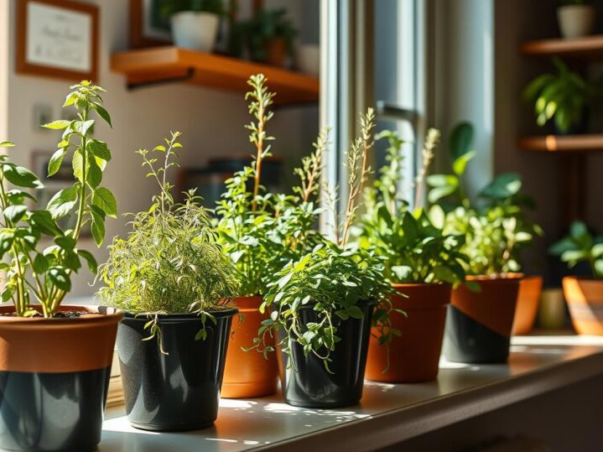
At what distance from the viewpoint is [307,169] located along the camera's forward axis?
1.50 metres

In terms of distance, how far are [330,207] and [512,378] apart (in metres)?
0.46

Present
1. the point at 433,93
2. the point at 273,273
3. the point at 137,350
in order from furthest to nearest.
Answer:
the point at 433,93 → the point at 273,273 → the point at 137,350

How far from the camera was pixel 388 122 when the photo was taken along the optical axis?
92.3 inches

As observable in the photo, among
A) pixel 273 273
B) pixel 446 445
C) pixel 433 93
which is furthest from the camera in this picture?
pixel 433 93

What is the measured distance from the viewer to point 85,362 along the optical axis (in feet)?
3.32

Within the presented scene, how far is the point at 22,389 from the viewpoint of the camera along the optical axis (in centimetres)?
99

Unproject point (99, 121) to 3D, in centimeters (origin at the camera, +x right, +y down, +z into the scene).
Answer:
(-56, -29, 249)

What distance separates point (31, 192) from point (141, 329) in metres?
1.34

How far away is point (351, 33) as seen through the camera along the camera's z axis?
2060 mm

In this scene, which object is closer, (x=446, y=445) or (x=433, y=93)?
(x=446, y=445)

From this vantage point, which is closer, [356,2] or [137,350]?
[137,350]

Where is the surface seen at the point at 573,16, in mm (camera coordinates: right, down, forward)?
(760, -587, 2558)

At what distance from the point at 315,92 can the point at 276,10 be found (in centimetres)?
39

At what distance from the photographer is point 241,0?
3.09m

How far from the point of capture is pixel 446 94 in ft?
8.15

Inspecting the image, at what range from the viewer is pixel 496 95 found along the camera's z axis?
2.43 m

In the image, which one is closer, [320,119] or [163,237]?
[163,237]

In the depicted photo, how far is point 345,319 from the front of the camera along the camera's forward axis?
1.27 metres

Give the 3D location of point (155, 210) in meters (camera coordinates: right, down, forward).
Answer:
(-0.21, -0.02, 1.32)

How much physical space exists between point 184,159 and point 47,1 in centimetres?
61

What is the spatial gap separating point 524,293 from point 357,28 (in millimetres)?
737

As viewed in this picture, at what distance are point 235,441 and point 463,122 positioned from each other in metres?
1.52
